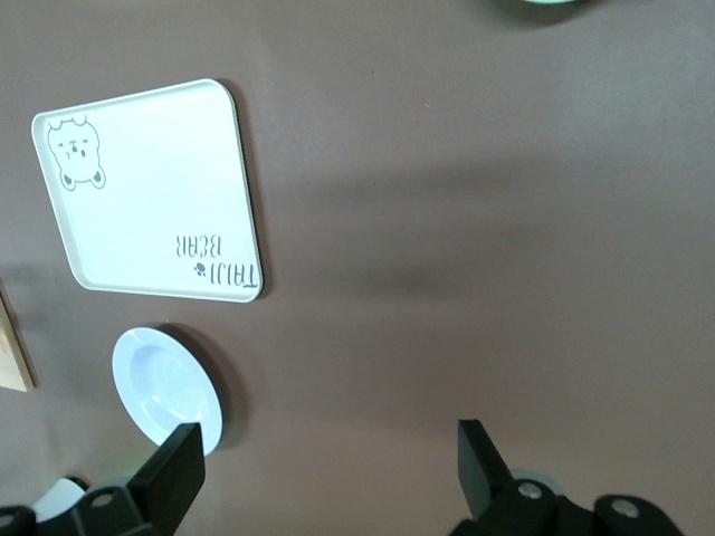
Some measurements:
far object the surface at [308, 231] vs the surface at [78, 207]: The surface at [78, 207]
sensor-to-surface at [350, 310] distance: 19.7 inches
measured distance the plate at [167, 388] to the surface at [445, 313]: 18.9 inches
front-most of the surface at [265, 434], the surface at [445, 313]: The surface at [445, 313]
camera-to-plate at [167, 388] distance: 26.8 inches
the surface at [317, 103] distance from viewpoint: 17.5 inches
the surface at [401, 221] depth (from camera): 17.4 inches
